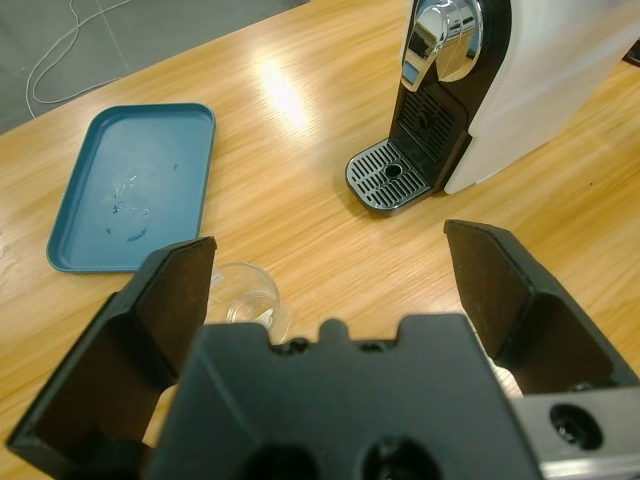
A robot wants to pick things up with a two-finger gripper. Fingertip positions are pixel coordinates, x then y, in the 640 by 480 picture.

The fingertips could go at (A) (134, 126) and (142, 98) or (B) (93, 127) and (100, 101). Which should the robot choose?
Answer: A

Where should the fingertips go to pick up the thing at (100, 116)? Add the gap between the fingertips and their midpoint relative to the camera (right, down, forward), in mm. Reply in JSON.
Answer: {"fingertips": [[151, 123], [156, 100]], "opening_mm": 43, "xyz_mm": [-239, -205, 410]}

